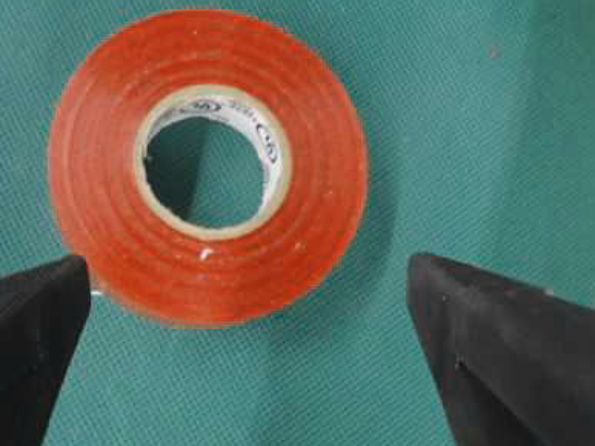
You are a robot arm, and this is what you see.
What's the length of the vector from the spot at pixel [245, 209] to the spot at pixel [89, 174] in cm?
4.3 centimetres.
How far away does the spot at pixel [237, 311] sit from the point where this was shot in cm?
22.3 centimetres.
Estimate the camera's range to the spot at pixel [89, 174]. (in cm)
22.1 centimetres.
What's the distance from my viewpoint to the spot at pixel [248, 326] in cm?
24.1 centimetres.
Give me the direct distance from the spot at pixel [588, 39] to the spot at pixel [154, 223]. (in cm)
13.5 centimetres.
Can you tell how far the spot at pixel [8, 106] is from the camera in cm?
23.9 centimetres.
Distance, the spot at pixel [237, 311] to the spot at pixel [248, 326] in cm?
1.9 centimetres.
